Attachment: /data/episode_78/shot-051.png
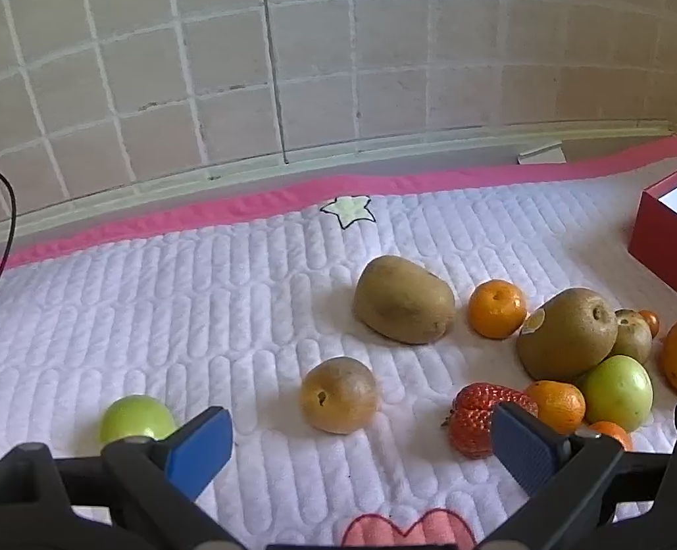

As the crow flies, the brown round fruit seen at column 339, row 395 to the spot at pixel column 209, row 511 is 4.0 inches.
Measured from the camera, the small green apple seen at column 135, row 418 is 10.0 inches away.
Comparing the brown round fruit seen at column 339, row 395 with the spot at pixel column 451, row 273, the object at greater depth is the spot at pixel column 451, row 273.
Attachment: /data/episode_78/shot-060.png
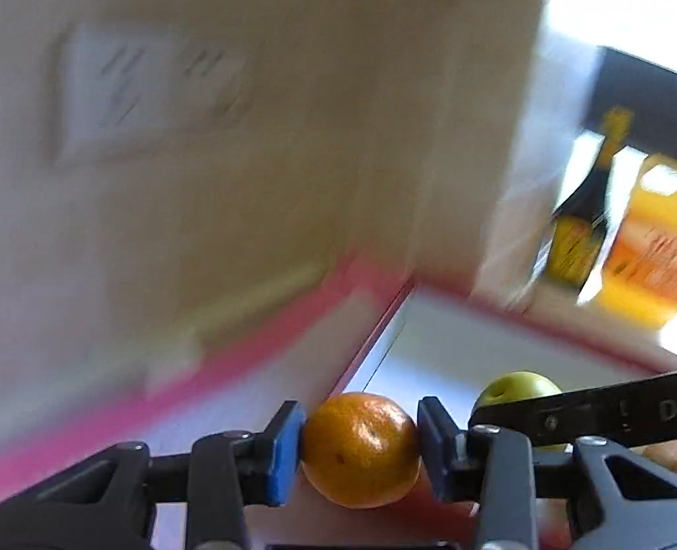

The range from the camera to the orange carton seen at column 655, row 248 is 22.6 inches.
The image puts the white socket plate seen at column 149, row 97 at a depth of 13.0 inches.
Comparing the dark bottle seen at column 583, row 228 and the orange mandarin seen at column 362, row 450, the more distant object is the dark bottle.
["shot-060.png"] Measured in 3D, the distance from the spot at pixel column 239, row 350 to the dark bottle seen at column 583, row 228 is 19.2 inches.
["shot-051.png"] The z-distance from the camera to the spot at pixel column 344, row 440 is 10.9 inches.
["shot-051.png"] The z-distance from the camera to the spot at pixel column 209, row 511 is 9.7 inches.
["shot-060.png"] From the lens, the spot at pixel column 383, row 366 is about 18.2 inches away.
